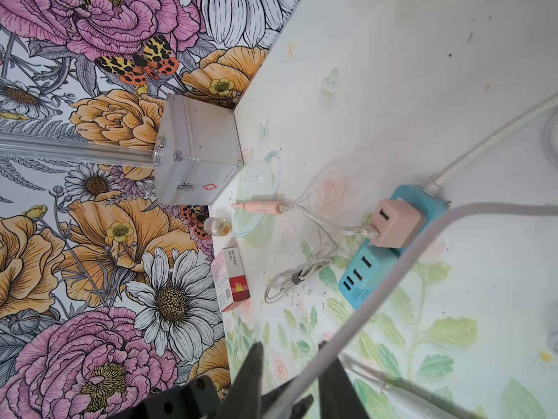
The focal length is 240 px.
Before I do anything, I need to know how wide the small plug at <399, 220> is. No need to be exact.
2 inches
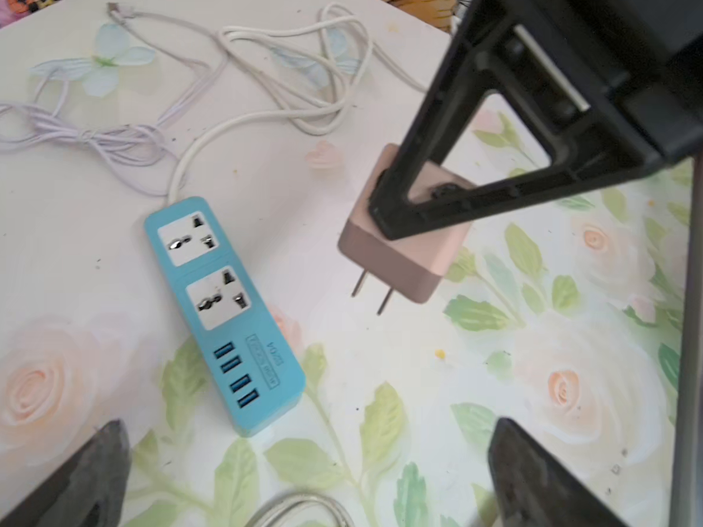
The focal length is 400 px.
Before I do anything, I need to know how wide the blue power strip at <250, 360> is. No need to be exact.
2 inches
